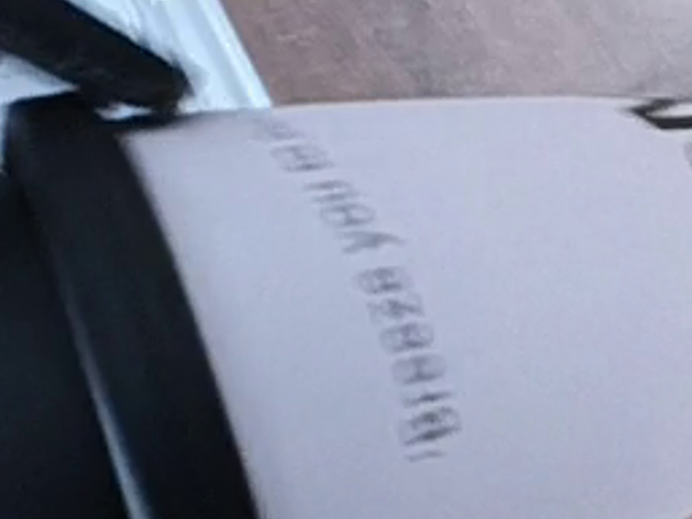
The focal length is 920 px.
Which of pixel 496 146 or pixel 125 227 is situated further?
pixel 496 146

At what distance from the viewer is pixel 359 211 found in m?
0.08

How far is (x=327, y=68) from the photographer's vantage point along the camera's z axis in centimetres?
26.1

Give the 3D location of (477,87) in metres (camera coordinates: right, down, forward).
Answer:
(0.030, -0.039, 0.203)

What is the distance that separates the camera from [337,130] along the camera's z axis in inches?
3.66

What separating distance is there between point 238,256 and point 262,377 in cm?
1.1

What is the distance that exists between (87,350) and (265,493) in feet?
0.06

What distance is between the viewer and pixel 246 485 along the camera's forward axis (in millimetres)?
68

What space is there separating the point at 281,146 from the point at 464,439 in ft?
0.11

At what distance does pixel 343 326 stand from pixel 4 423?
0.094 ft

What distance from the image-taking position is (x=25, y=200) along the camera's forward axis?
7.8 cm

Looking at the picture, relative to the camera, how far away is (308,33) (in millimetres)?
266

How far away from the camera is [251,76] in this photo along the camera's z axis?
308 millimetres

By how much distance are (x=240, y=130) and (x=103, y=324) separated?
0.090ft

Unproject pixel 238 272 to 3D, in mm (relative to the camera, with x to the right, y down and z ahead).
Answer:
(-9, 1, 74)

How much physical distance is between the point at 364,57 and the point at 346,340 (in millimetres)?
177

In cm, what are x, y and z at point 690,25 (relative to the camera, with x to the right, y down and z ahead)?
(5.9, -4.1, 14.7)

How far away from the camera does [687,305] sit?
100 mm

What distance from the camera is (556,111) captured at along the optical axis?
11.4 cm
